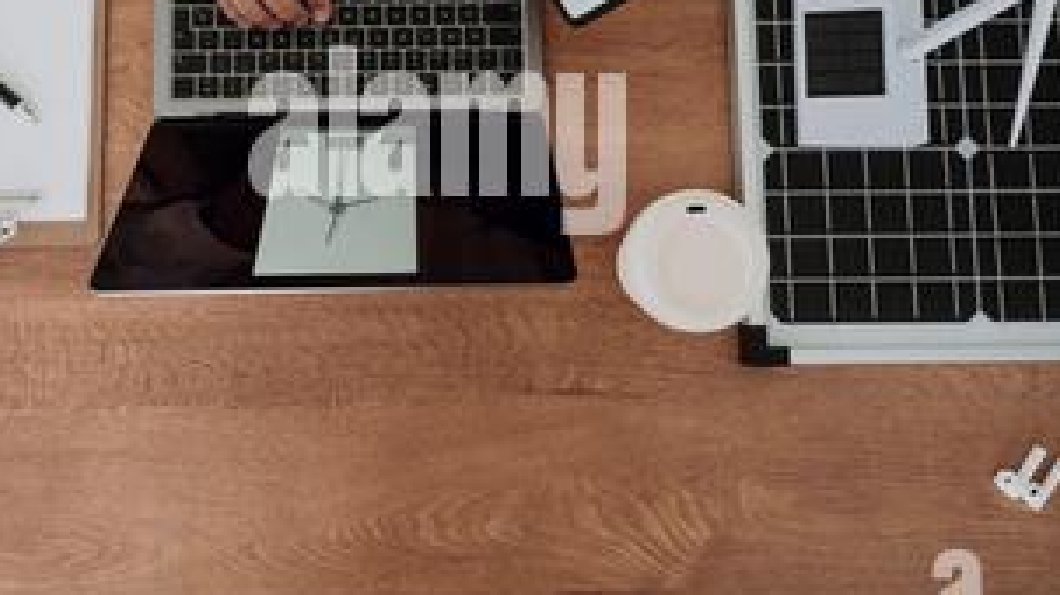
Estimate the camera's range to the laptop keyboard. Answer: approx. 1.35 metres
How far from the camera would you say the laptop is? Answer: approx. 1.34 metres
